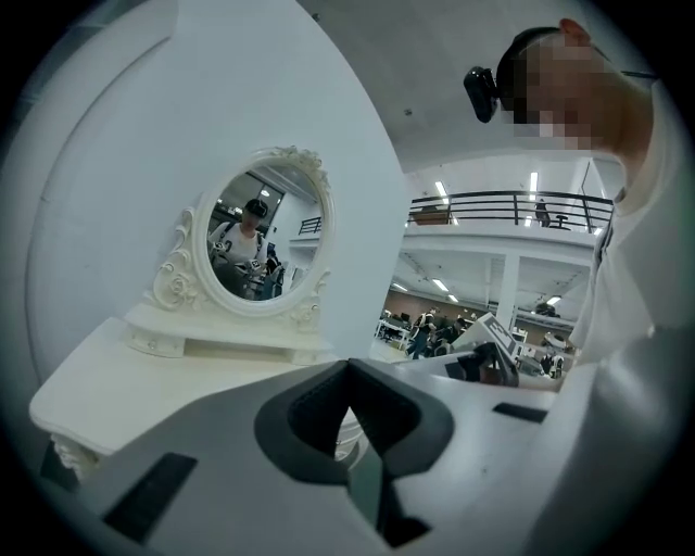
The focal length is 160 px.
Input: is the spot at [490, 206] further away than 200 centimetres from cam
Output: Yes.
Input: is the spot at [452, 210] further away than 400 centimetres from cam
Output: No.
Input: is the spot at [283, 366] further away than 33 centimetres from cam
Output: Yes.
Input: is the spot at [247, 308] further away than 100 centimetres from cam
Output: No.
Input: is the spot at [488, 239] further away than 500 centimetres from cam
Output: No.
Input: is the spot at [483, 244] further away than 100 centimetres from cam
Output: Yes.
